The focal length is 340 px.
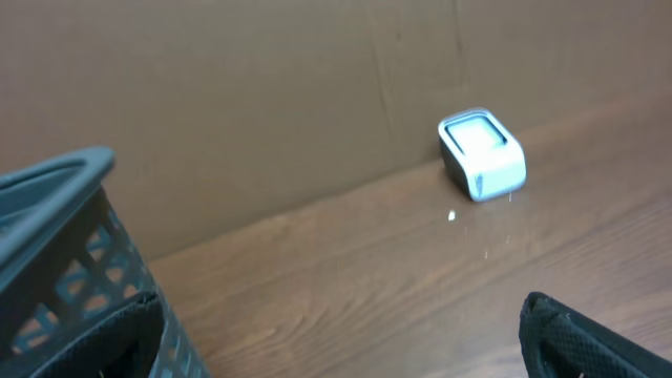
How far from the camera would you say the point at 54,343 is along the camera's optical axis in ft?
0.212

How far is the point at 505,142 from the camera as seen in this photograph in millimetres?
507

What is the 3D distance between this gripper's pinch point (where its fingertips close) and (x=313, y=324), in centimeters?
34.5

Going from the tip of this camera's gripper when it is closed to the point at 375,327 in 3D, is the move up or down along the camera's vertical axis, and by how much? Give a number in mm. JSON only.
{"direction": "down", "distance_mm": 123}

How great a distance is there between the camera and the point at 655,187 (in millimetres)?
444

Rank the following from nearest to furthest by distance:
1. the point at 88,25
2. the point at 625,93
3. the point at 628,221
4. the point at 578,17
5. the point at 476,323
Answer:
1. the point at 476,323
2. the point at 628,221
3. the point at 88,25
4. the point at 578,17
5. the point at 625,93

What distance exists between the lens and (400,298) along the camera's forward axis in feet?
1.348

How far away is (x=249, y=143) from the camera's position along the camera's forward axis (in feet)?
1.909

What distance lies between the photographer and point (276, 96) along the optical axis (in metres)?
0.551

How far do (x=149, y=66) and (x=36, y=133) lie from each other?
212mm

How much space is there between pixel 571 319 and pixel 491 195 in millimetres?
469

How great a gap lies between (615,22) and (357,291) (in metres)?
0.628

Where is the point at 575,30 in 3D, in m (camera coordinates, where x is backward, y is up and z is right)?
(-0.572, 0.270, 0.405)

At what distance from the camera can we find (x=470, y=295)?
38.7 cm

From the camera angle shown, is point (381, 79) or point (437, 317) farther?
point (381, 79)

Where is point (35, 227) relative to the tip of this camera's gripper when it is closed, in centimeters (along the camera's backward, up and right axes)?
(-7.5, 1.5, -15.1)

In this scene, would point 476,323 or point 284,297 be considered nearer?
point 476,323

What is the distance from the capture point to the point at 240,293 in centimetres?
49.5

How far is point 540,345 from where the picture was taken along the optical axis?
0.078 m

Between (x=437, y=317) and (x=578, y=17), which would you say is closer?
(x=437, y=317)

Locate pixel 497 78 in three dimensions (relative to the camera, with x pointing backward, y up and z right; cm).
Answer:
(-59.3, 19.6, 28.0)

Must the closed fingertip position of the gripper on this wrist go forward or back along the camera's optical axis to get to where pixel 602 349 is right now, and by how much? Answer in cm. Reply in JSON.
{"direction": "back", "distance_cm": 3.1}

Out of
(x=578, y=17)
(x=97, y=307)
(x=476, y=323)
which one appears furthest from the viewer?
(x=578, y=17)

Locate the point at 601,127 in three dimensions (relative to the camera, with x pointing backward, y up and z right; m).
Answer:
(-0.587, 0.109, 0.459)

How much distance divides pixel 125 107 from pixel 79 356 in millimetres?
561

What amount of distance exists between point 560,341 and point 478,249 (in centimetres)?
39.6

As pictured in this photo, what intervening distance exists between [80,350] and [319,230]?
504 millimetres
